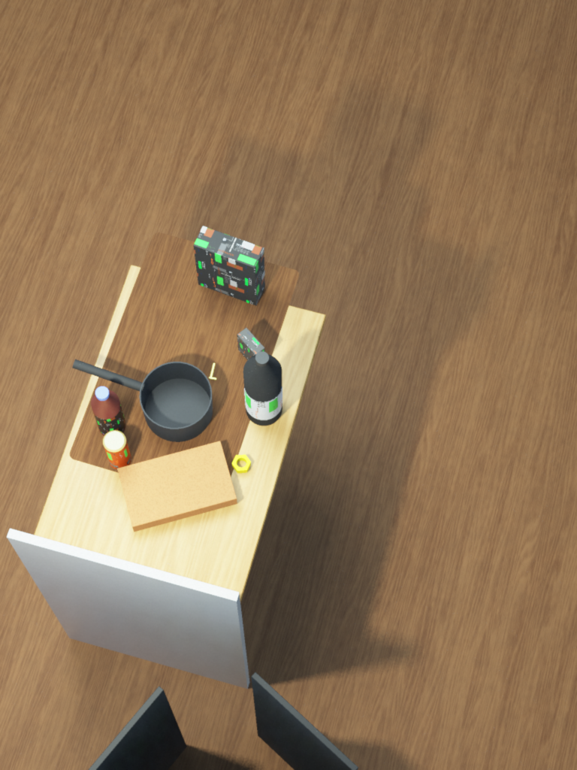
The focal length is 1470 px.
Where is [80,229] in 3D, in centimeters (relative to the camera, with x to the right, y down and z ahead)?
(-65.9, -49.1, 466.1)

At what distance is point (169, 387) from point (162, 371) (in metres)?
0.07

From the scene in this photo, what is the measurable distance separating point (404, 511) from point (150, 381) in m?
1.12

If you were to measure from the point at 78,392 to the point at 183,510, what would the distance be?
45.54 inches

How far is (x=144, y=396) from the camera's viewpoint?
350.5 cm

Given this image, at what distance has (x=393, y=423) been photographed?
4416 millimetres

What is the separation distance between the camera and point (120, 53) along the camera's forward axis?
4.91 m

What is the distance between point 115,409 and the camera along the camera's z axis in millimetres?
3374

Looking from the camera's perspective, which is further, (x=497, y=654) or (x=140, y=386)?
(x=497, y=654)

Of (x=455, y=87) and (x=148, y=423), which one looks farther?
(x=455, y=87)

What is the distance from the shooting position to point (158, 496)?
341.0 cm

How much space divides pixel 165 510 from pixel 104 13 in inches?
87.84

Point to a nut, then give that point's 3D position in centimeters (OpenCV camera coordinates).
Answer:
[241, 459], at (-11.1, 17.5, 347.7)

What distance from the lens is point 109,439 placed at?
336.4 centimetres

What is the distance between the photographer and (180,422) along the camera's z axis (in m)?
3.52

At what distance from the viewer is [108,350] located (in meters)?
3.60

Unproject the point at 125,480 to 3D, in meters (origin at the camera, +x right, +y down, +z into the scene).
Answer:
(-0.378, 0.223, 3.425)

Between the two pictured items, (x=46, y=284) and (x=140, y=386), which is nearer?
(x=140, y=386)
